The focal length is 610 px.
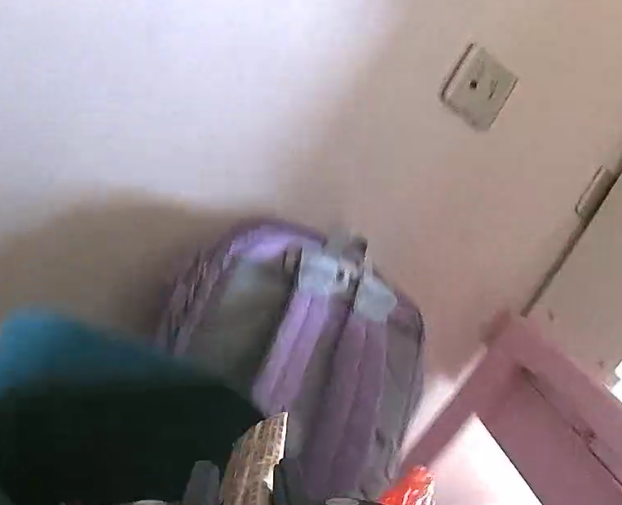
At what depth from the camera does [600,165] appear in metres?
0.851

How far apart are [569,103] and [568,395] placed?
1.307 ft

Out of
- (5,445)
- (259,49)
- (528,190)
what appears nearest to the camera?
(5,445)

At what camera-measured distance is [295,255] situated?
687mm

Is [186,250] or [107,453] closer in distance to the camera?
[107,453]

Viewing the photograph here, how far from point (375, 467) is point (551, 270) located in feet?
1.394

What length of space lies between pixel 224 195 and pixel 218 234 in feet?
0.162

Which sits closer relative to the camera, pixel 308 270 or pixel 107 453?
pixel 107 453

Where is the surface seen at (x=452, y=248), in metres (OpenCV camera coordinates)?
(0.194, -0.008, 0.828)

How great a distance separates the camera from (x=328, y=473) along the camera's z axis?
65.2cm

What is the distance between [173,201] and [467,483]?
0.769m

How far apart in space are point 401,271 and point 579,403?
296 millimetres

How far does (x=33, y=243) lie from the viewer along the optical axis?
2.146ft

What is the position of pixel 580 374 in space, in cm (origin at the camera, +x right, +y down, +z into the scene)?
(35.4, 14.8, 73.3)

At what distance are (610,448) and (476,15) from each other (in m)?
0.556

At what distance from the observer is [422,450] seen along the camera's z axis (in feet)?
2.949

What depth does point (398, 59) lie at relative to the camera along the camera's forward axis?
70.2 centimetres

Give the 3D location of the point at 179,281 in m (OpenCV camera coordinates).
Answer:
(-0.143, 0.031, 0.657)

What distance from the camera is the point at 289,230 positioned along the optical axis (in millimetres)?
710

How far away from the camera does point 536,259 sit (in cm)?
88.1

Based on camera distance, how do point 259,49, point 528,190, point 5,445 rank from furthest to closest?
point 528,190 > point 259,49 > point 5,445

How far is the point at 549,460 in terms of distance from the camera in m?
0.743

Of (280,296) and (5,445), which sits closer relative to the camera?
(5,445)
